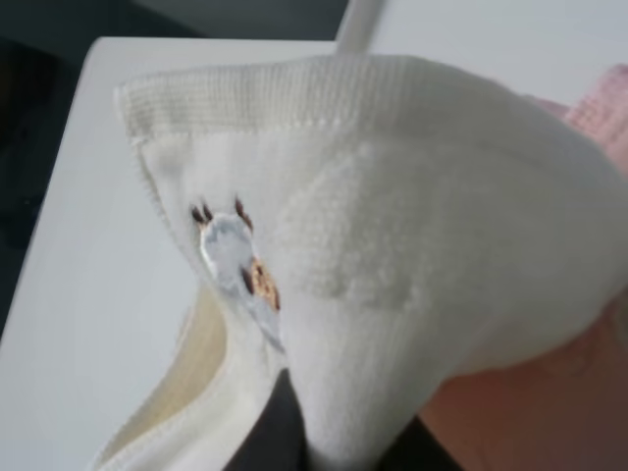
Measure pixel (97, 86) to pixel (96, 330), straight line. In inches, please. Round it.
9 inches
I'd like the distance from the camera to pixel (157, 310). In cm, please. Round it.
41 centimeters
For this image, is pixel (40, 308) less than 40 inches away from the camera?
yes
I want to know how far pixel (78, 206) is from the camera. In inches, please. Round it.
21 inches
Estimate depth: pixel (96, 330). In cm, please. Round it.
47 centimeters
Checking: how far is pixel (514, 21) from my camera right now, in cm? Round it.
25 centimeters
